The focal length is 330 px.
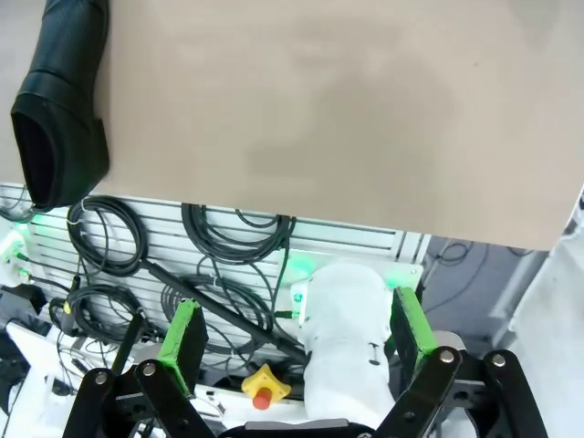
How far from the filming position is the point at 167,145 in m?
0.313

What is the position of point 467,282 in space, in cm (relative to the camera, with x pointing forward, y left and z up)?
(145.8, -85.7, -26.3)

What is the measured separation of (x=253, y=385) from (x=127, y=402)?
0.639m

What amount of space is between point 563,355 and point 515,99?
4.659ft

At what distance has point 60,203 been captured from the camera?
0.267m

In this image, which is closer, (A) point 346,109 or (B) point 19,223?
(A) point 346,109

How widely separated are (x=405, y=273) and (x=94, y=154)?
0.485 metres

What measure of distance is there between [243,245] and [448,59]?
418mm

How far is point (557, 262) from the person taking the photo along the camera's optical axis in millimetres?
1167

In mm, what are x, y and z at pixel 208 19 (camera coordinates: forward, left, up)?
(244, 75, 184)

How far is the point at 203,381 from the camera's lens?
73.9 cm

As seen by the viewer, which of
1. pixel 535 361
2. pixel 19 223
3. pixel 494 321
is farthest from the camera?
pixel 494 321

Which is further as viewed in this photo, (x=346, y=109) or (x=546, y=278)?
(x=546, y=278)

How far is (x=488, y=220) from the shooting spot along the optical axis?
0.317m

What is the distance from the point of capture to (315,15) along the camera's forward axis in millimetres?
237

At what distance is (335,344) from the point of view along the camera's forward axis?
0.417 m

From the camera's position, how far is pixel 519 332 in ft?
4.500
